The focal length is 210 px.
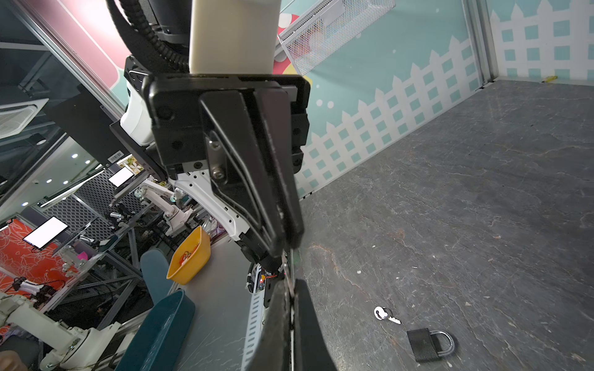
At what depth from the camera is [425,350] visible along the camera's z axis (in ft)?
0.875

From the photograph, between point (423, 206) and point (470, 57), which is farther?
point (470, 57)

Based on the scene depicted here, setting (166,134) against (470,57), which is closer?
(166,134)

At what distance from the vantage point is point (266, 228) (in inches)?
3.43

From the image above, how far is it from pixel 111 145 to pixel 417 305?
100.5cm

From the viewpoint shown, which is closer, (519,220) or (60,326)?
(519,220)

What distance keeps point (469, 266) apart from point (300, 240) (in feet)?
1.177

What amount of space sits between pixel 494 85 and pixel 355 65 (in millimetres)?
381

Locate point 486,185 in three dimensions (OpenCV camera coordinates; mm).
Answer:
(361, 15, 386)

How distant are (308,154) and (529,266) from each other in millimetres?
576

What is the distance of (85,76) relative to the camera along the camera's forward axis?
2.016 feet

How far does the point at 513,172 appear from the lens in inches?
14.73

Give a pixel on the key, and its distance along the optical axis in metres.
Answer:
(380, 314), 0.332 metres

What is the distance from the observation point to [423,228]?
396mm

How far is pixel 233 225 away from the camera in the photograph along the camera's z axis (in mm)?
441

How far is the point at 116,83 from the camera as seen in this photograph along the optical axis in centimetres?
64.9

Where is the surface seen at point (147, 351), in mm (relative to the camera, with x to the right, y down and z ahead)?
(-410, 463, 591)

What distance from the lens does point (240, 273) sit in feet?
2.068
